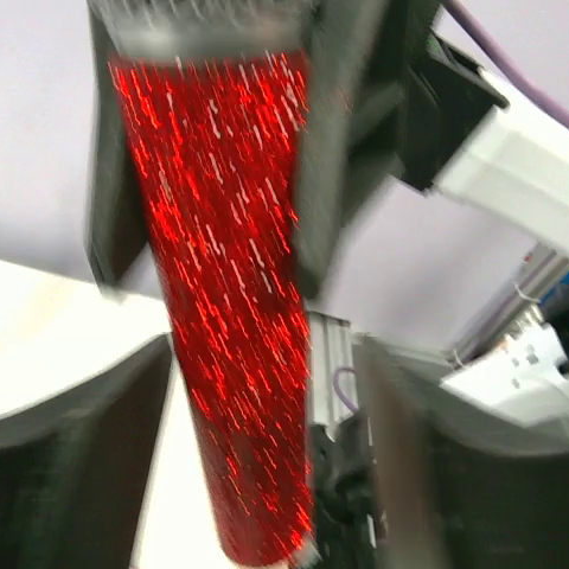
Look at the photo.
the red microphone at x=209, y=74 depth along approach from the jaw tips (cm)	0.8
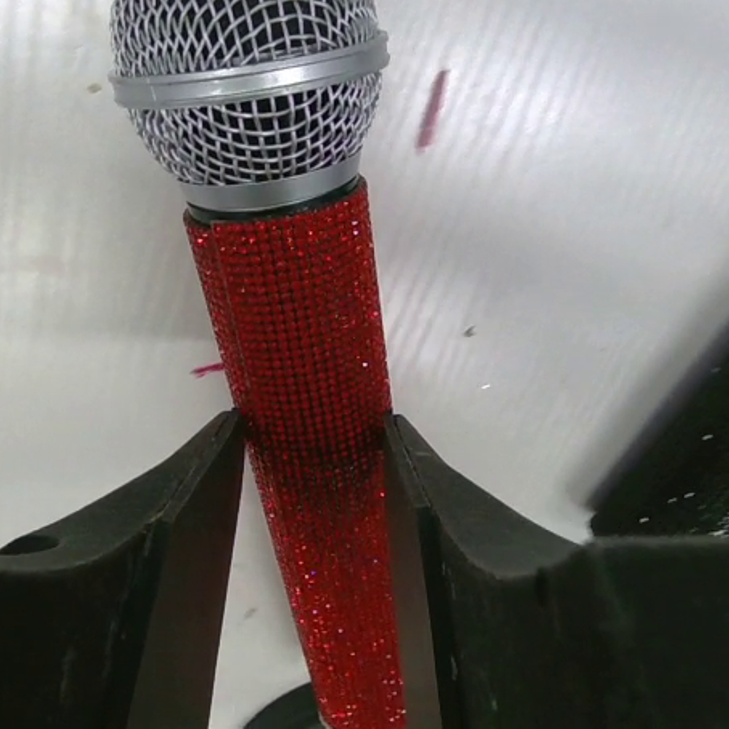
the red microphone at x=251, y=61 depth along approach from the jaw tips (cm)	1.1
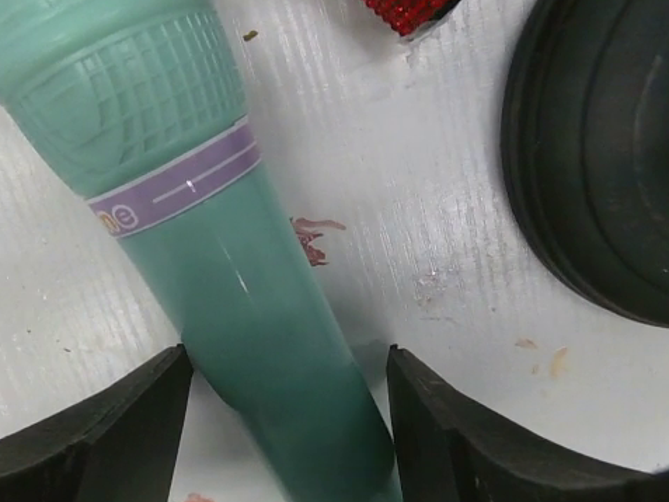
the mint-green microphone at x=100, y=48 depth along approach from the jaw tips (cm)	0.6
